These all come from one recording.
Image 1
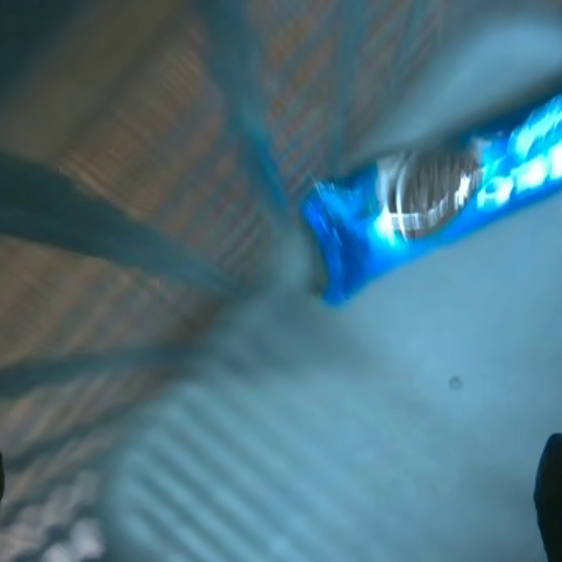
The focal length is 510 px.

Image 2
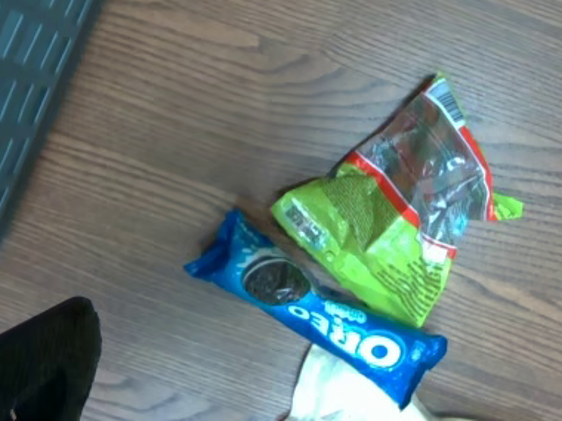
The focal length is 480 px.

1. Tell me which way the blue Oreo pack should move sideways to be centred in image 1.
left
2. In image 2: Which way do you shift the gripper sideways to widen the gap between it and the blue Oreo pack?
left
